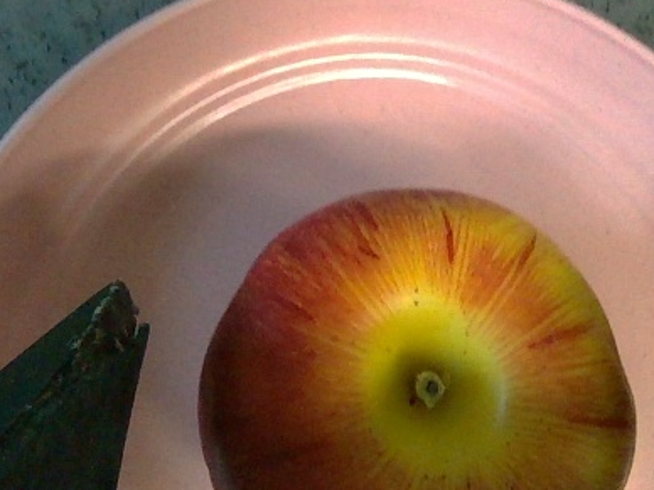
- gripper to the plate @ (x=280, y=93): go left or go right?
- Left.
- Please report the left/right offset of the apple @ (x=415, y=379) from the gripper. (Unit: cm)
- 0.1 cm to the right.
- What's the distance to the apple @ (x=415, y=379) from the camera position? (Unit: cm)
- 9.4 cm.
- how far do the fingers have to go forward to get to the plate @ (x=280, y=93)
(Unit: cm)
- 8.2 cm.
